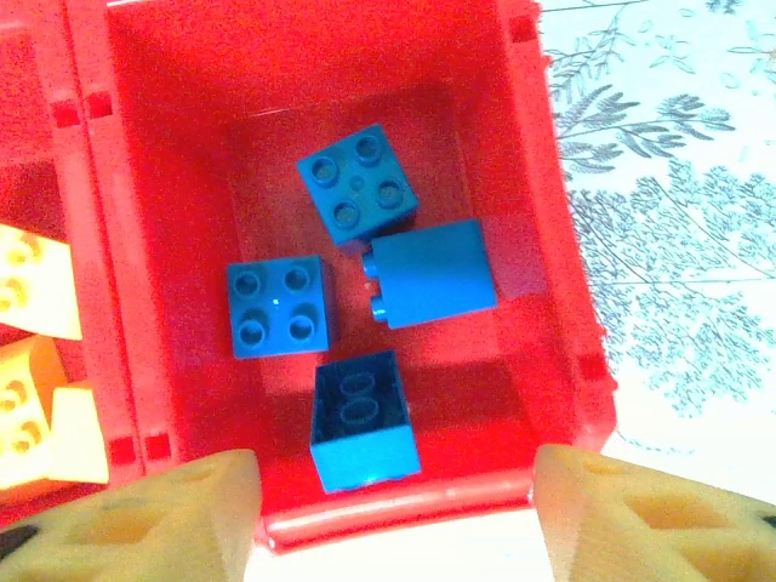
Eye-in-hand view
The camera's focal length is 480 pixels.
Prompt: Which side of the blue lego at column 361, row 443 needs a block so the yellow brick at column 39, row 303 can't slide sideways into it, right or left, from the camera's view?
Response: left

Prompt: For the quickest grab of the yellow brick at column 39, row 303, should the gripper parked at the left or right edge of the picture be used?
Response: left

